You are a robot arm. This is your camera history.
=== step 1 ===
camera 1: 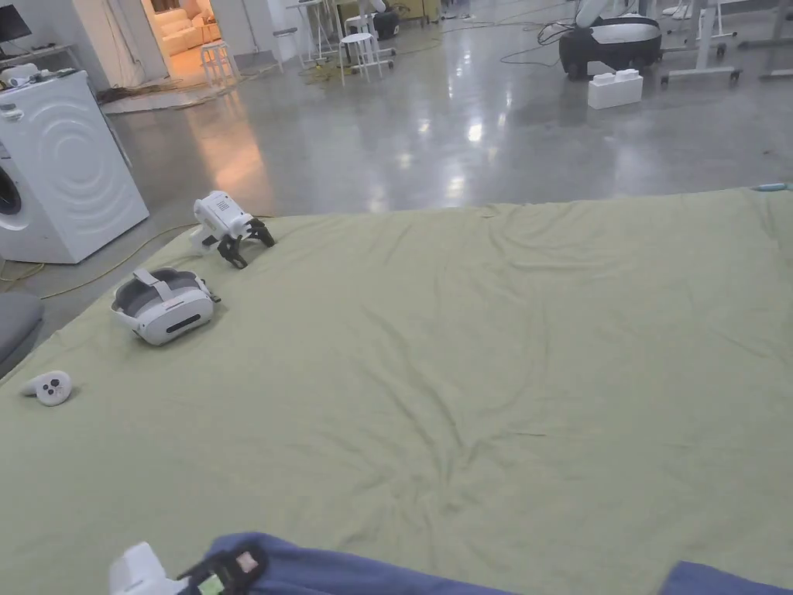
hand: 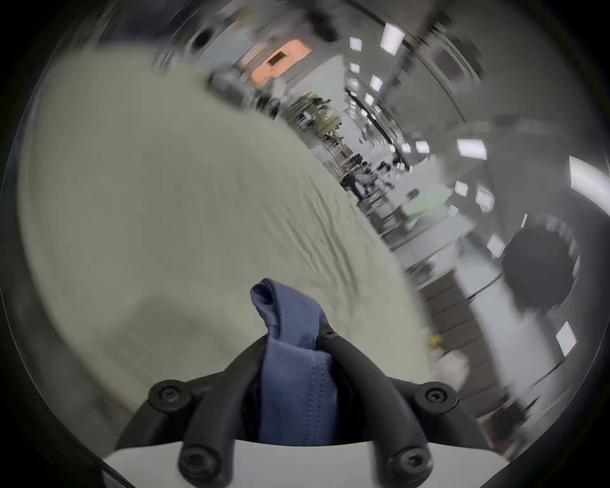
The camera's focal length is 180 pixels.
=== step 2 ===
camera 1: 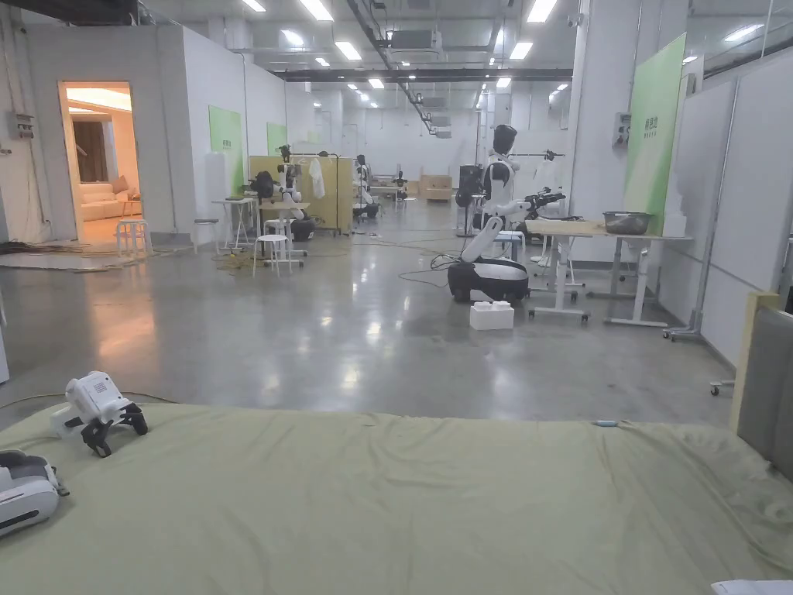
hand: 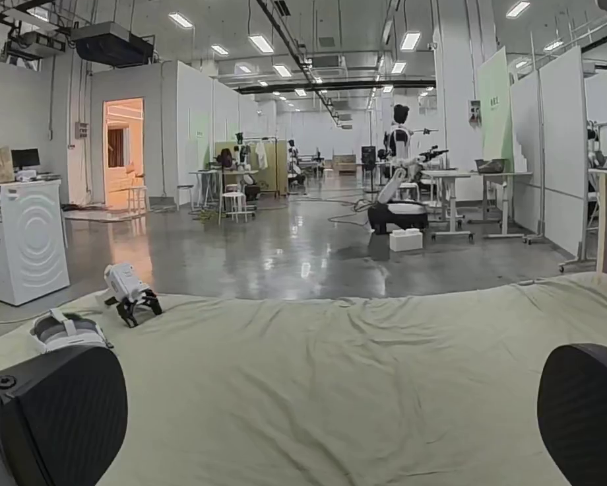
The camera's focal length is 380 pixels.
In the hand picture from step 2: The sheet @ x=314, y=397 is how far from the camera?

746 millimetres

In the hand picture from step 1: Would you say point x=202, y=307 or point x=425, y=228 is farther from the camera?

Point x=425, y=228

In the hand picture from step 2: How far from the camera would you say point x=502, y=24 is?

6400 millimetres

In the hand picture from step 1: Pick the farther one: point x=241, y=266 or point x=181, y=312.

Point x=241, y=266

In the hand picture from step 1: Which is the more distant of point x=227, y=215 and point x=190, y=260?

Point x=227, y=215

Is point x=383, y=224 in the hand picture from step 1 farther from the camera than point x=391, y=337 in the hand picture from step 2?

Yes

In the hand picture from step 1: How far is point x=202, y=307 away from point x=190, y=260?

52 millimetres

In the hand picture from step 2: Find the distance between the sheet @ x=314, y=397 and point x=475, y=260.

2862 millimetres

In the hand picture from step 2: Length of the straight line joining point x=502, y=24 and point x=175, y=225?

7801 millimetres

